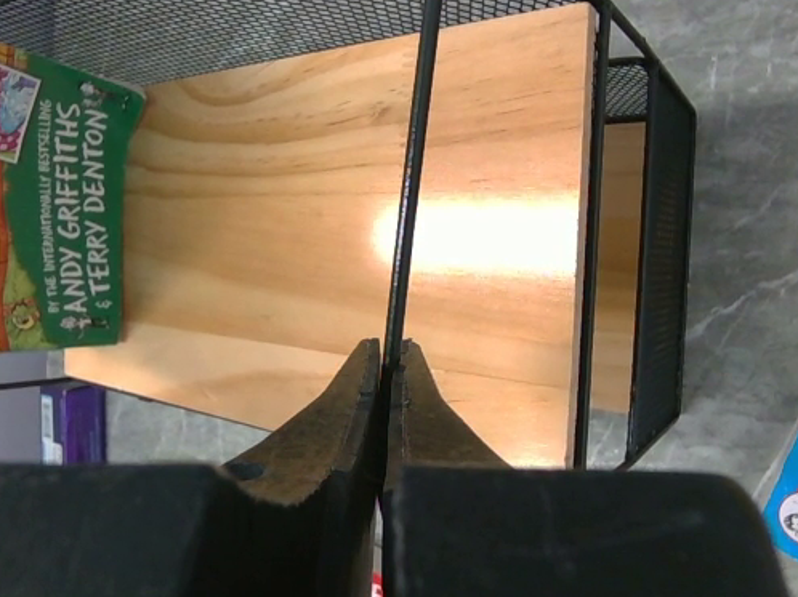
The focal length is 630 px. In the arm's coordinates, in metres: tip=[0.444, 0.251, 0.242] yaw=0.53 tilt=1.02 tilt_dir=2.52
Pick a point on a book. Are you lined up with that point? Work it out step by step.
Book: pixel (5, 138)
Where the gripper would land, going straight down: (501, 340)
Gap right in the image ≈ -0.186 m
Gap up in the image ≈ 0.076 m
Image right, in the arm's axes = (cos(yaw), sin(yaw)) = (cos(0.53), sin(0.53)) = (0.863, 0.506)
Image up, in the arm's axes = (-sin(yaw), cos(yaw)) = (-0.506, 0.863)
Move = gap right × image right + gap up × image up = -0.186 × (0.863, 0.506) + 0.076 × (-0.506, 0.863) = (-0.199, -0.029) m
Goal = tip + move = (0.444, 0.251) + (-0.199, -0.029) = (0.245, 0.222) m
Length of the move = √((-0.199)² + (-0.029)²) = 0.201 m
Lined up (within 0.02 m)? 0.201 ≥ 0.02, so no
